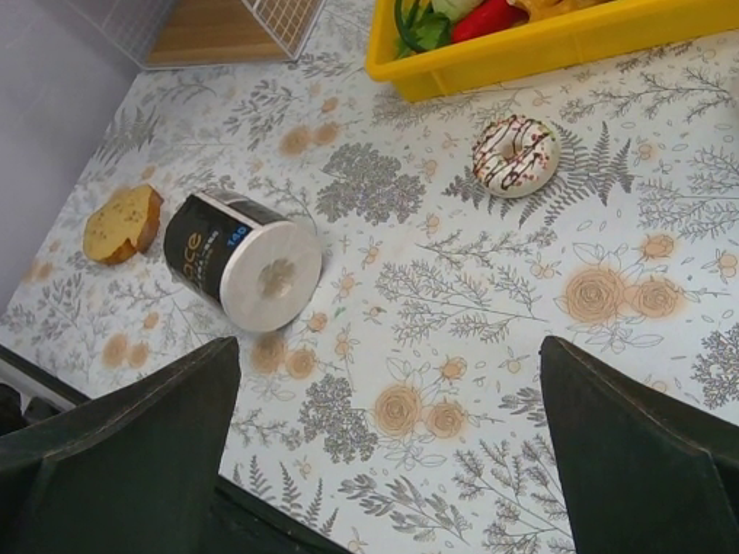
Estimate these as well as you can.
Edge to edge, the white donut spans 2.6 in.
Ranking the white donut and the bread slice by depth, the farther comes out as the bread slice.
